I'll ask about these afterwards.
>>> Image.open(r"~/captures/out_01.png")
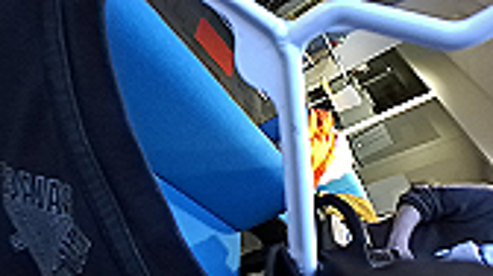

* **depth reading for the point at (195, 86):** 27.4in
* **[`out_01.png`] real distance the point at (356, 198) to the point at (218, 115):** 63.5in
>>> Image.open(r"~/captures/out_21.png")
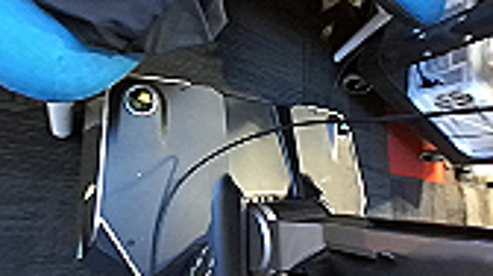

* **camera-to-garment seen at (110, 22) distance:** 10.7in
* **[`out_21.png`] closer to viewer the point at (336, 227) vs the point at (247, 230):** the point at (336, 227)
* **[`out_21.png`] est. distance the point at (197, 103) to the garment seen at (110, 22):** 10.6in
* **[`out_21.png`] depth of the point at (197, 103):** 21.1in
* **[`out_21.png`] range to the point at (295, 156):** 25.8in
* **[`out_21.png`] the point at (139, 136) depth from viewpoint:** 17.8in
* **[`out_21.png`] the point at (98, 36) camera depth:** 10.9in
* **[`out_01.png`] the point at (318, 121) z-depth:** 69.0in
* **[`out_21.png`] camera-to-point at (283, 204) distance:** 19.3in
